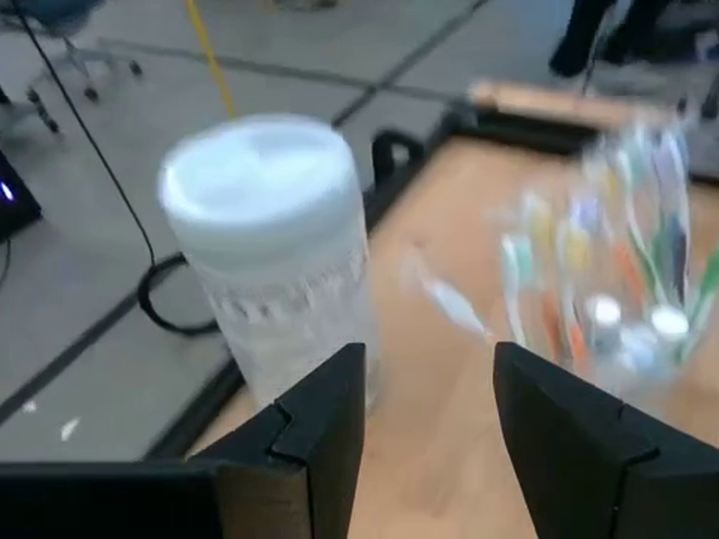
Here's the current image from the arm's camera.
Estimate the distance from the camera to the surface at (471,505). I need it in centimeters. Digits only.
32.3

Estimate the distance from the camera to the surface at (592,363). I need it in centimeters. Digits only.
30.2

Estimate the distance from the camera to the surface at (563,213). I need it in centimeters. Digits only.
25.9

Estimate the distance from the camera to the surface at (134,157). I need it in centimeters. Digits only.
248.7

Estimate the distance from the camera to the surface at (20,132). I need it in centimeters. Digits only.
281.8

Estimate the distance from the camera to the surface at (186,111). I need it in centimeters. Digits only.
281.1

Between the surface at (20,132) and the surface at (444,318), how far is it? I need it in centimeters. Digits only.
320.8

